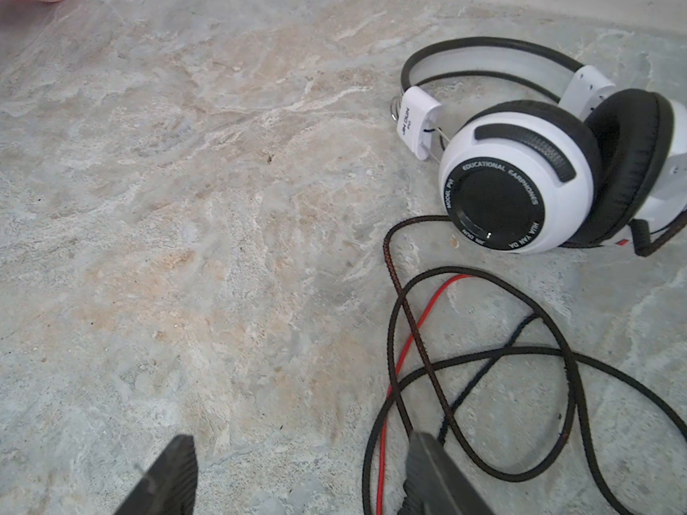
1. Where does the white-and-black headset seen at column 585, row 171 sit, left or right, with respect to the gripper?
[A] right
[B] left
A
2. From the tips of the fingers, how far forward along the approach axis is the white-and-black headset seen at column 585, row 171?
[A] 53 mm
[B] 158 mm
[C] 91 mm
B
